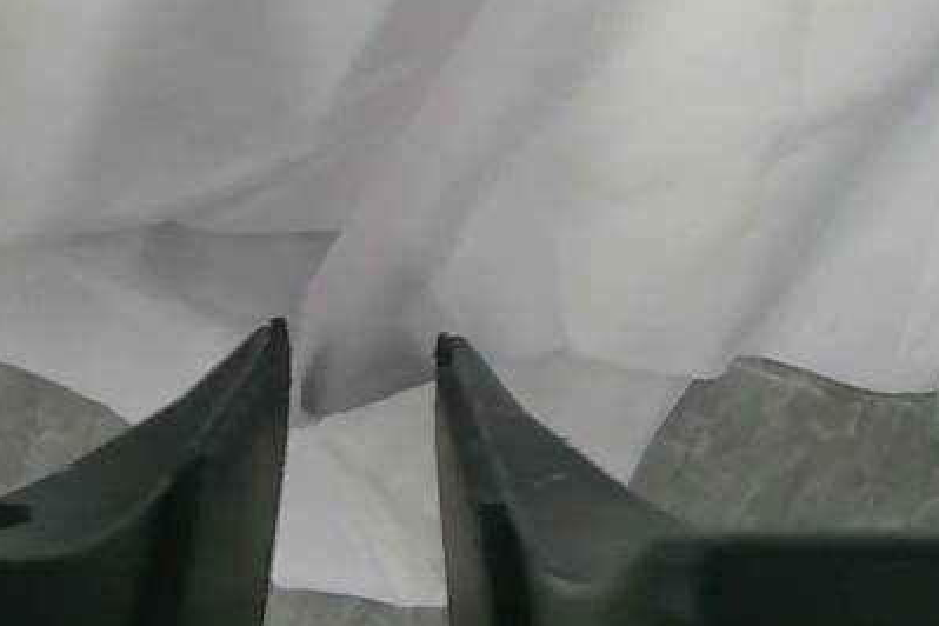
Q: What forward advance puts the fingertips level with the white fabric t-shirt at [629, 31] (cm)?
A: approximately 5 centimetres
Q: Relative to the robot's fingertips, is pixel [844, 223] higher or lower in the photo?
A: higher
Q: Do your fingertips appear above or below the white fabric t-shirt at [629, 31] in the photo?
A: below
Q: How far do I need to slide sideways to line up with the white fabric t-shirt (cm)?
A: right by 5 centimetres
